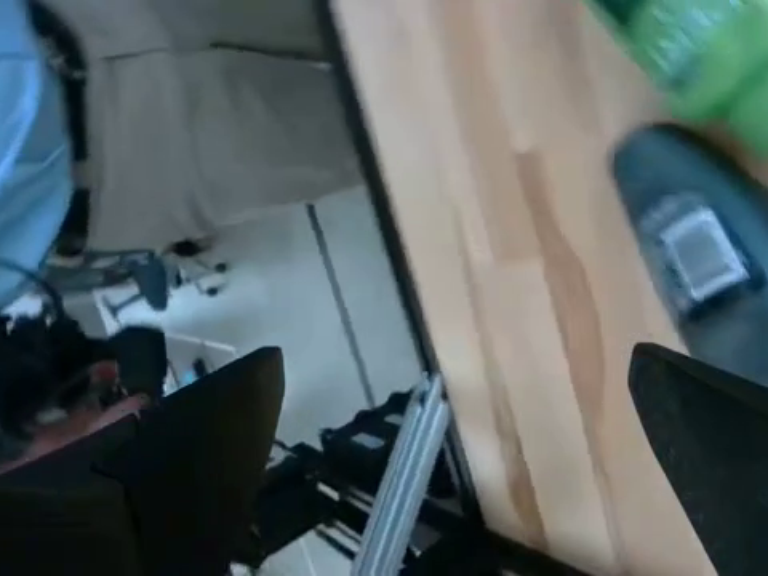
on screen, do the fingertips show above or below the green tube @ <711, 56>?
below

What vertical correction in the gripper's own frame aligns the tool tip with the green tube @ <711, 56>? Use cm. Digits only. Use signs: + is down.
-6

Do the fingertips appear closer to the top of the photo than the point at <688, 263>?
no

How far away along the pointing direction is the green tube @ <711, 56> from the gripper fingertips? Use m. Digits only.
0.05

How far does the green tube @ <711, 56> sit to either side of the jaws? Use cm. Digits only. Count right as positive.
6

